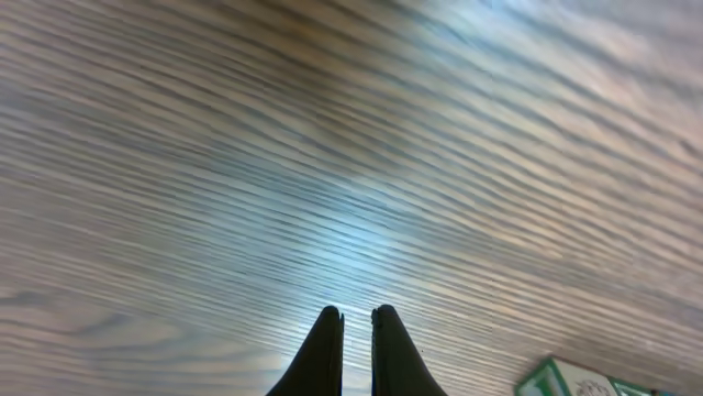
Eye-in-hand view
Operator: Q: how far are the fingertips from the green-edged pale block at (562, 381)? Reply in plain English.
Robot: The distance separating the green-edged pale block at (562, 381) from the fingertips is 4.9 in.
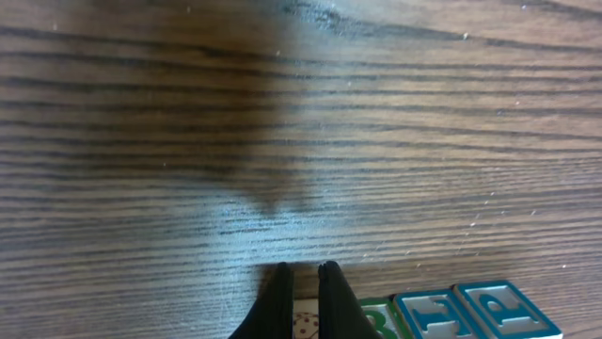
Operator: Q: how far are the fingertips from the green-lettered block at (378, 323)? Reply in plain English.
Robot: The distance separating the green-lettered block at (378, 323) from the fingertips is 2.1 in.
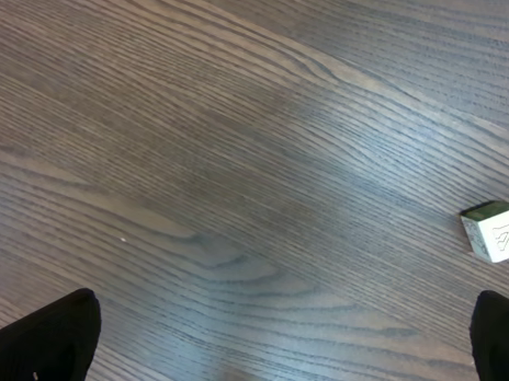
Operator: Q: how far are the fingertips from the lone block? Reply in plain English.
Robot: The distance separating the lone block from the fingertips is 7.9 in.
